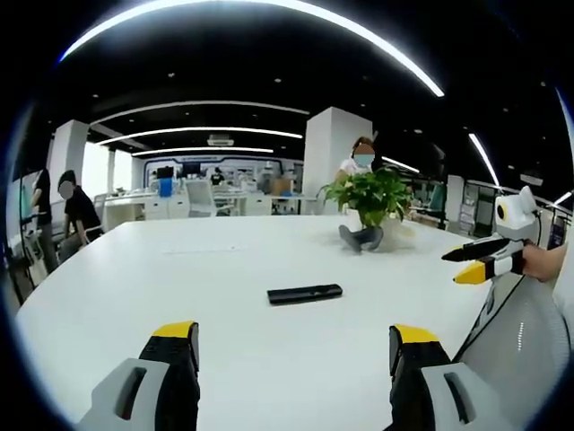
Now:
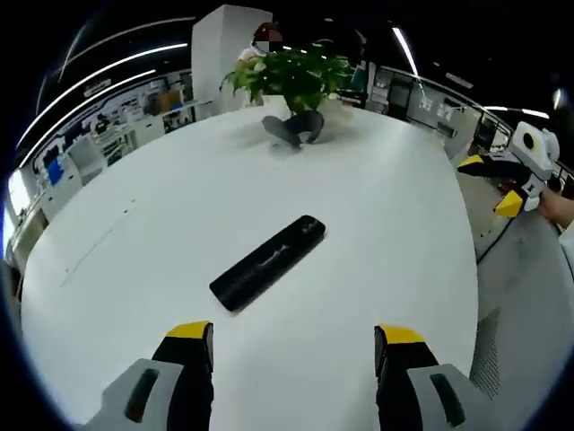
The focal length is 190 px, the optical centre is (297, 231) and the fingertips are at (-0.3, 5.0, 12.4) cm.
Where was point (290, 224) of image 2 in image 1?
[324, 285]
